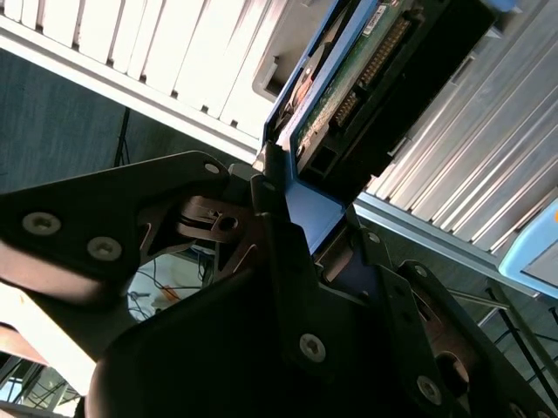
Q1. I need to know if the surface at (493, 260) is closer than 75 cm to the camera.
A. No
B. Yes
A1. B

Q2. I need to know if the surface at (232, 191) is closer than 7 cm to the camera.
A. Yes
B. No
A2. B

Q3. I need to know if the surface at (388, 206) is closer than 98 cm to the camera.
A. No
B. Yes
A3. B

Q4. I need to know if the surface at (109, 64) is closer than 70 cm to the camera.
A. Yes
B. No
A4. A

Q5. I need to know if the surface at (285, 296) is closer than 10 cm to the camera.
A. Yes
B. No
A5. A

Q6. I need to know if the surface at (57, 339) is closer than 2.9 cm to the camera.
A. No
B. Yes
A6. A

